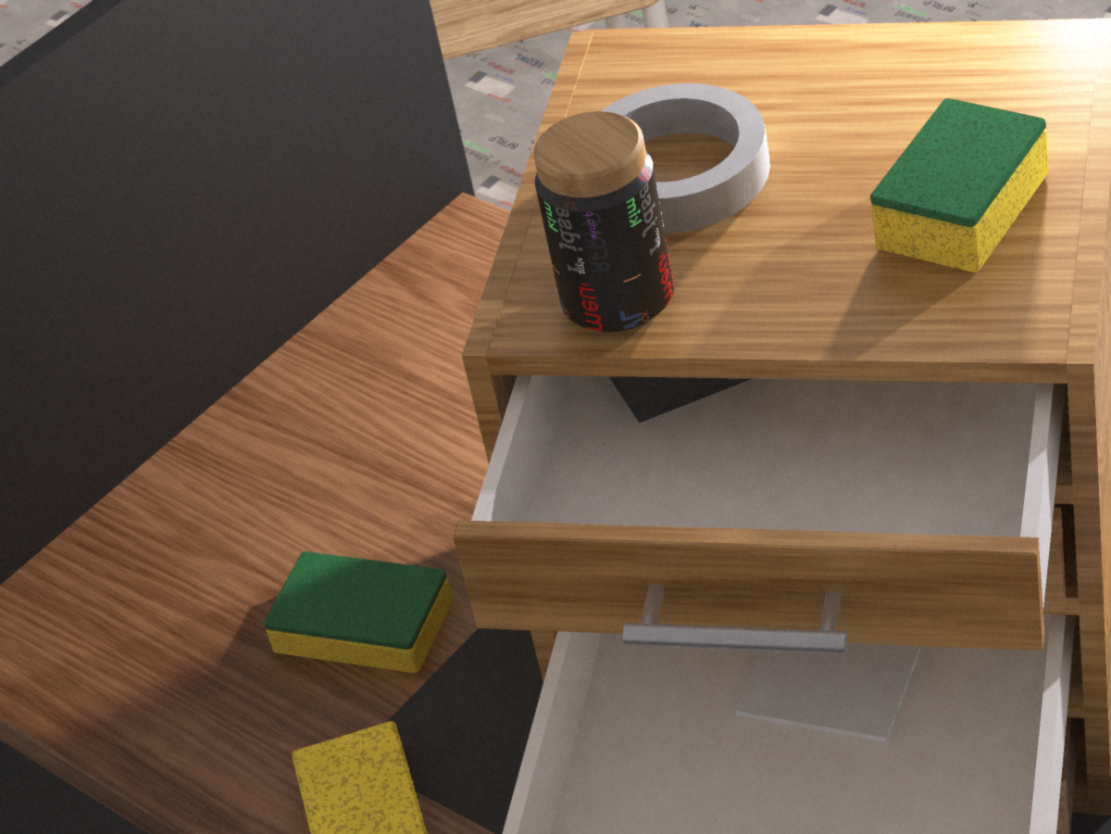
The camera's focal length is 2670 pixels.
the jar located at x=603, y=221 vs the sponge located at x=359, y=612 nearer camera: the jar
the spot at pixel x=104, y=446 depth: 1.88 metres
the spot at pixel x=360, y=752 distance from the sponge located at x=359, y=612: 0.12 metres
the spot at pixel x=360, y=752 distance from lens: 1.64 metres
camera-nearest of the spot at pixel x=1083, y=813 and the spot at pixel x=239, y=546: the spot at pixel x=1083, y=813
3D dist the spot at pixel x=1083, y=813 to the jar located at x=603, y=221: 0.48 metres
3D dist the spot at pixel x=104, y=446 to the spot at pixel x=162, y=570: 0.11 metres
